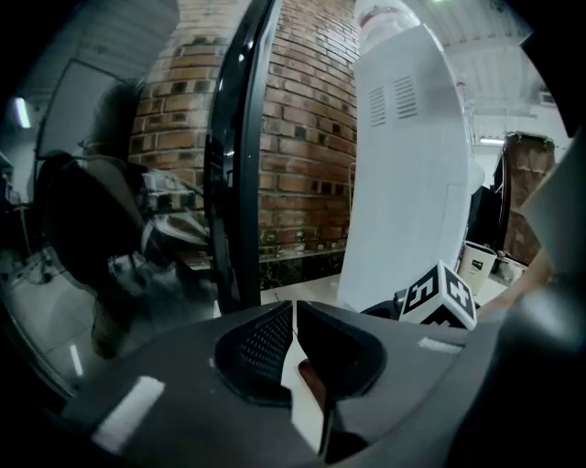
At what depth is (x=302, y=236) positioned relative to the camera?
0.511m

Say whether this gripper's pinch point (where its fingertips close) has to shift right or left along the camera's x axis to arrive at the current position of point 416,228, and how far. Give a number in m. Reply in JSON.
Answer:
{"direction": "right", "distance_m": 0.238}

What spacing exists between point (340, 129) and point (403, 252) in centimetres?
50.3

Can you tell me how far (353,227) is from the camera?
375 millimetres

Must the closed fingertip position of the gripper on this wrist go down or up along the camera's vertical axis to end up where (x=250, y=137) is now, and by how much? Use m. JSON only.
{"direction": "up", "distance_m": 0.140}

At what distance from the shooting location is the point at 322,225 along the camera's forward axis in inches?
21.05

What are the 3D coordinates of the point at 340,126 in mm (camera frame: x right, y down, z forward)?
(192, -427, 453)

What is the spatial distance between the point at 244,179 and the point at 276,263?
0.394 meters

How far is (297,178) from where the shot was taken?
44.6 centimetres

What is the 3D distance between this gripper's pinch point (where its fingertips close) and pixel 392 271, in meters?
0.276

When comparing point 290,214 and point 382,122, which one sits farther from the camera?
point 290,214

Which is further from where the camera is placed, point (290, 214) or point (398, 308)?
point (290, 214)

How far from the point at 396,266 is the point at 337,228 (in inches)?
12.72

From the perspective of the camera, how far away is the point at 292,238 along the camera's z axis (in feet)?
1.628

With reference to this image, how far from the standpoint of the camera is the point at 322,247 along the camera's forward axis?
1.848ft

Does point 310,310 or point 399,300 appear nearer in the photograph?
point 310,310

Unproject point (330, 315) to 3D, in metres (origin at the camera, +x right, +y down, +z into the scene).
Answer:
(0.023, 0.048, 0.072)

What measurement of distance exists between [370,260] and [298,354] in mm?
290

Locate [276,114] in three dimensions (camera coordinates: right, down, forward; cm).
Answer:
(-4.7, -38.2, 36.0)

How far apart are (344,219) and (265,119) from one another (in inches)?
18.93

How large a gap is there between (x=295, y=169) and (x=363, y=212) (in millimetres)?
257

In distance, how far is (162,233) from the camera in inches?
12.58

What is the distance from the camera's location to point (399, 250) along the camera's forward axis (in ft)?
0.837

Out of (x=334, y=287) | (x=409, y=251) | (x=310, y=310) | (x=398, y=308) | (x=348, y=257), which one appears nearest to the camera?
(x=310, y=310)

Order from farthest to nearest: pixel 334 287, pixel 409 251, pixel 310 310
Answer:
pixel 334 287, pixel 409 251, pixel 310 310

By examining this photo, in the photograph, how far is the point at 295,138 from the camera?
1.329ft

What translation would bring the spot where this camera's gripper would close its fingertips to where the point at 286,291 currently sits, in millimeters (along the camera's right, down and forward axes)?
(-29, 159, 378)
